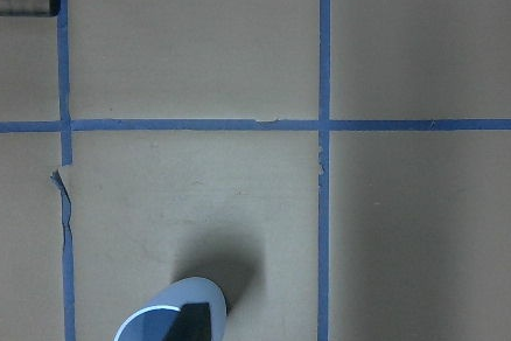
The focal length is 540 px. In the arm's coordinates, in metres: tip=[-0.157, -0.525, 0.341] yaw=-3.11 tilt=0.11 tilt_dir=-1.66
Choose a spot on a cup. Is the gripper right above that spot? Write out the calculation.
Cup: pixel (141, 333)
Going straight down, the gripper lands at: (342, 182)
Error right in the picture ≈ -0.170 m
Error up in the picture ≈ -0.115 m
Picture right, in the arm's axes = (cos(yaw), sin(yaw)) = (cos(-3.11), sin(-3.11)) = (-1.000, -0.032)
Picture up, in the arm's axes = (-sin(yaw), cos(yaw)) = (0.032, -1.000)
Move = error right · picture right + error up · picture up = -0.170 · (-1.000, -0.032) + (-0.115) · (0.032, -1.000) = (0.166, 0.120) m
New position = tip + move = (-0.157, -0.525) + (0.166, 0.120) = (0.009, -0.405) m
Length of the move = √(0.166² + 0.120²) = 0.205 m
Lined up (within 0.02 m)? 0.205 ≥ 0.02, so no
